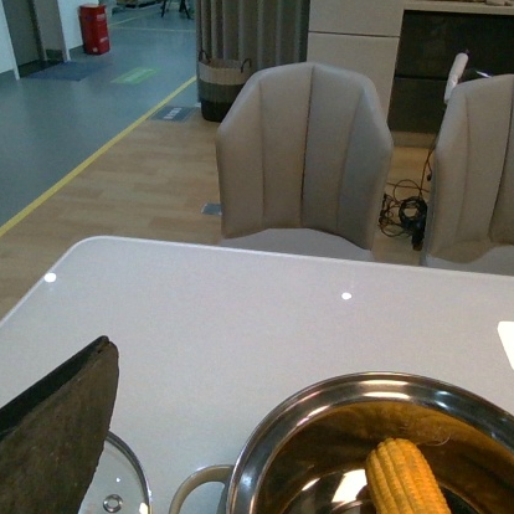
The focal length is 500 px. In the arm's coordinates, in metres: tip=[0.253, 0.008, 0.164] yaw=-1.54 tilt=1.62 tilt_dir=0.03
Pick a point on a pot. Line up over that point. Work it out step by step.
Pot: at (296, 482)
Spot straight below the gripper: below the picture
Gap right in the picture ≈ 0.017 m
Gap up in the picture ≈ 0.175 m
Picture right, in the arm's axes = (cos(yaw), sin(yaw)) = (cos(-1.54), sin(-1.54)) = (0.031, -1.000)
Picture up, in the arm's axes = (-sin(yaw), cos(yaw)) = (1.000, 0.031)
Move = gap right × picture right + gap up × picture up = 0.017 × (0.031, -1.000) + 0.175 × (1.000, 0.031) = (0.176, -0.012) m
Goal = tip + move = (0.253, 0.008) + (0.176, -0.012) = (0.429, -0.004) m
Distance to move = √(0.176² + (-0.012)²) = 0.176 m
Lined up before moving (within 0.02 m)? 0.176 ≥ 0.02, so no
